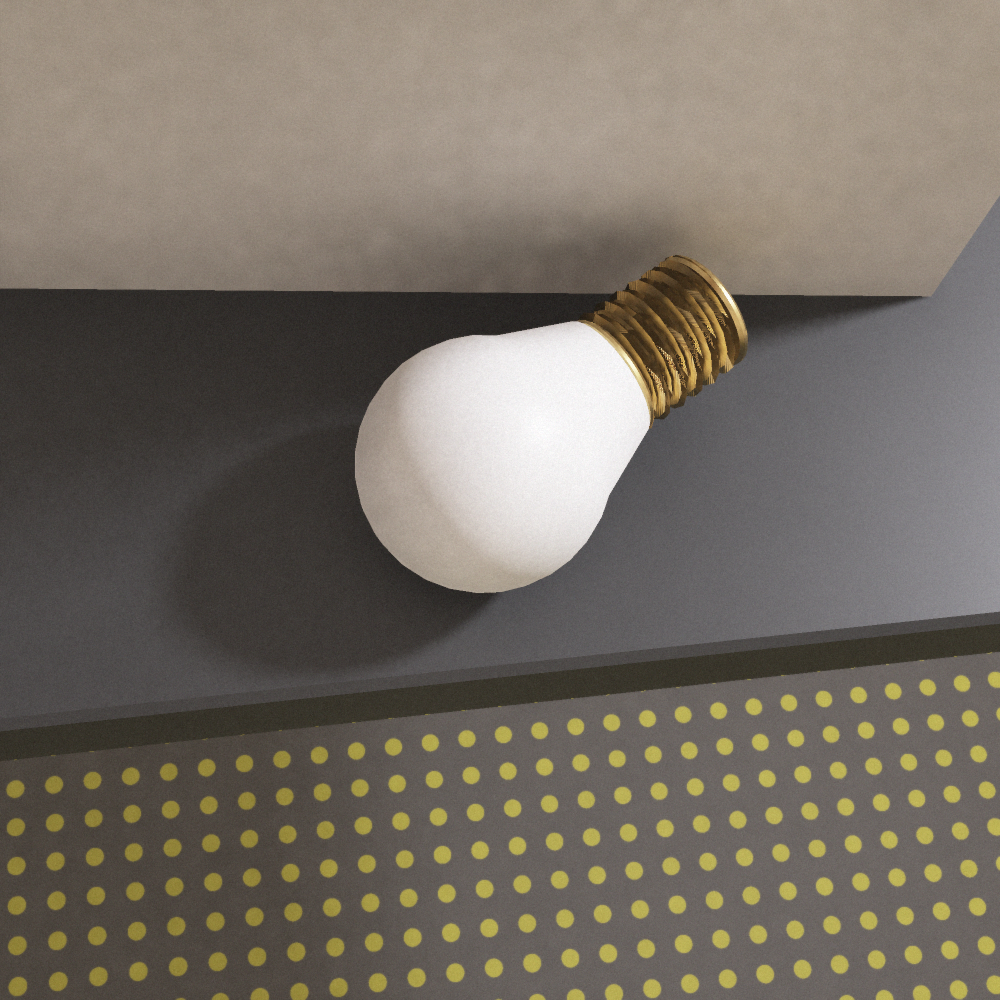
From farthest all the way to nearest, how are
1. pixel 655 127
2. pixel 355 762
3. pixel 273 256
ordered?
1. pixel 355 762
2. pixel 273 256
3. pixel 655 127

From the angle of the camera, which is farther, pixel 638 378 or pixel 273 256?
pixel 273 256

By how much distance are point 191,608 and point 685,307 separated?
11.2 cm

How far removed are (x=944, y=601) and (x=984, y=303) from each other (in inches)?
2.76

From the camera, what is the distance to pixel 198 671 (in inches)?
11.42

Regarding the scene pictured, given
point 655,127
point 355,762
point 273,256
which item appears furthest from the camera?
point 355,762

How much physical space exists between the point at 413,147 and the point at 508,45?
0.109ft

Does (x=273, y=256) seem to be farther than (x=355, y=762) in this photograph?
No

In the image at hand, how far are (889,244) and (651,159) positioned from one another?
0.061 metres

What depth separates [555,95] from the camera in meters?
0.258

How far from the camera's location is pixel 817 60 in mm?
251

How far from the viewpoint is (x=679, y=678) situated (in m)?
0.316

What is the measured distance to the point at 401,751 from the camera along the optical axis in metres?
1.158

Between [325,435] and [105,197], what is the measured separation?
0.063 metres

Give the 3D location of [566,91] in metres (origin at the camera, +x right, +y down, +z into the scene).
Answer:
(0.011, -0.070, 0.257)

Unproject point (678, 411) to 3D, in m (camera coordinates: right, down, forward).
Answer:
(0.037, -0.019, 0.316)

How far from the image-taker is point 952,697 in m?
1.199

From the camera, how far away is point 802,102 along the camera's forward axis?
10.29 inches

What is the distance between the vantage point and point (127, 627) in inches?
11.51

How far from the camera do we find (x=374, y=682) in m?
0.292

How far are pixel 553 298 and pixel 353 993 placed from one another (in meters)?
0.877

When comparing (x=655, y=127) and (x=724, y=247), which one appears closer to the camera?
(x=655, y=127)

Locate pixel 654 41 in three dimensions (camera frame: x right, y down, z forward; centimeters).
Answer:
(2.5, -7.5, 24.5)
